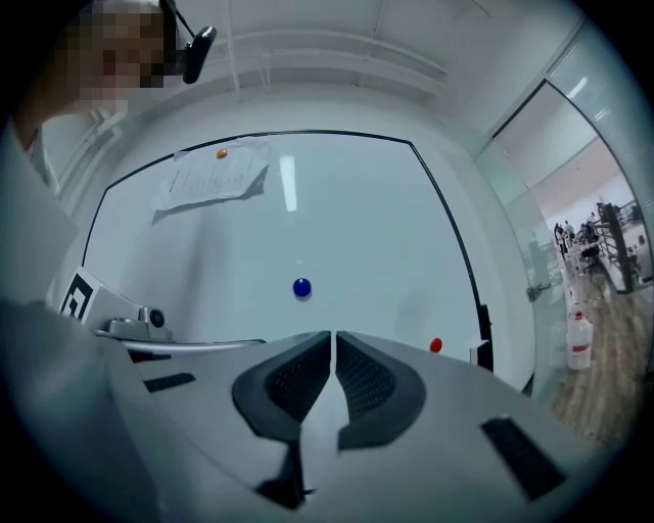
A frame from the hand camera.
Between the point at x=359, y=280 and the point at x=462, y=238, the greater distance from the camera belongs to the point at x=462, y=238.
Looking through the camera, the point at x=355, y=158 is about 36.3 cm away.
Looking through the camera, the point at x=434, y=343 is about 25.1 cm away.
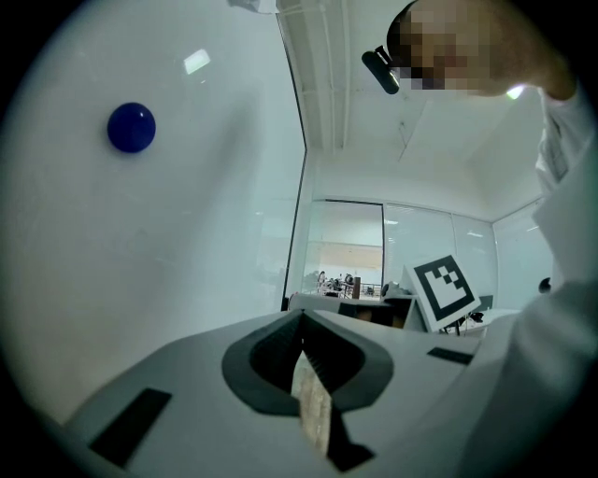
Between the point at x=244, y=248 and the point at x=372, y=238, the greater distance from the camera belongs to the point at x=372, y=238.
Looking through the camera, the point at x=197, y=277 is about 10.5 cm away.
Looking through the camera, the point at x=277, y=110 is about 21.5 cm away.
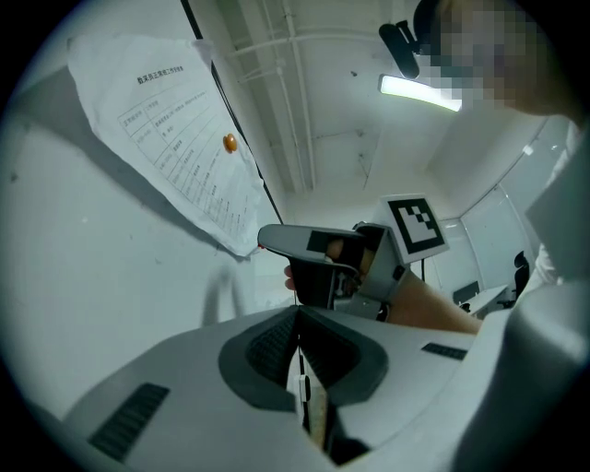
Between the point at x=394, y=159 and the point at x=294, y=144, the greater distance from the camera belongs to the point at x=394, y=159.
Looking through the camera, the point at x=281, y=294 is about 39.9 cm away.
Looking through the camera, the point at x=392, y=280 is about 9.5 cm away.
